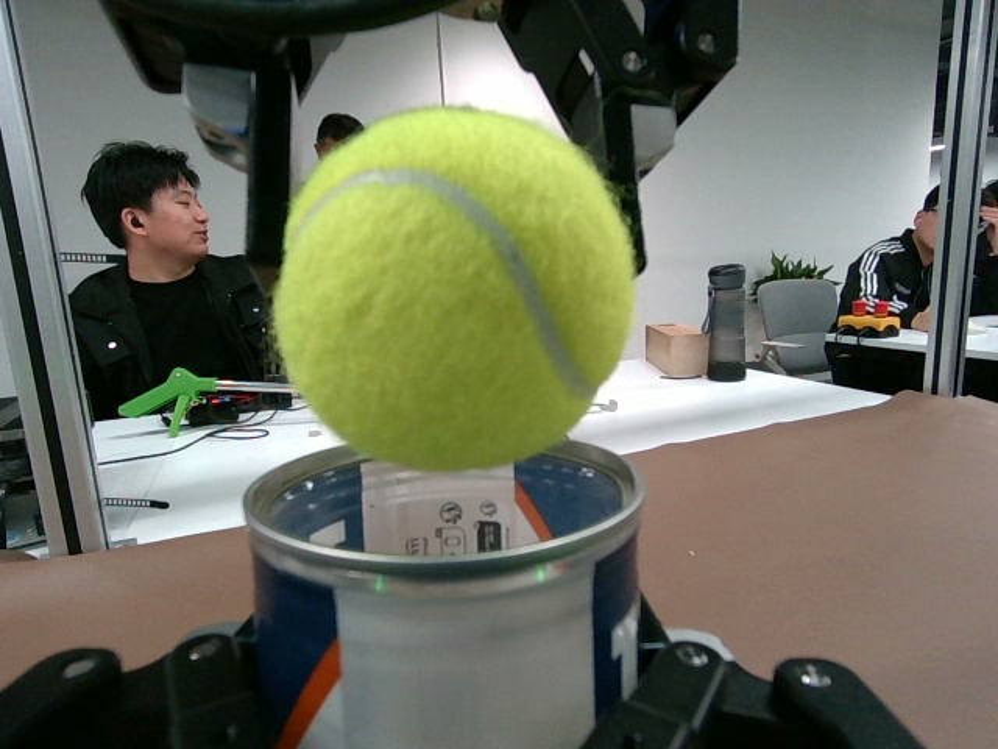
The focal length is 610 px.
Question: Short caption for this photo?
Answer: Tennis ball held above an open can

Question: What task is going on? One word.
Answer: Packing

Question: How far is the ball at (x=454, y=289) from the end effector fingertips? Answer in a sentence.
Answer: The ball at (x=454, y=289) is located 11.3 centimeters from the end effector's fingertips.

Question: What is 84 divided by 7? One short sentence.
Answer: 84 divided by 7 is 12.

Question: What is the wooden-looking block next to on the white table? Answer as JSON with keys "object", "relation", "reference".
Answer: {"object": "wooden-looking block", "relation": "next to", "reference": "bottle"}

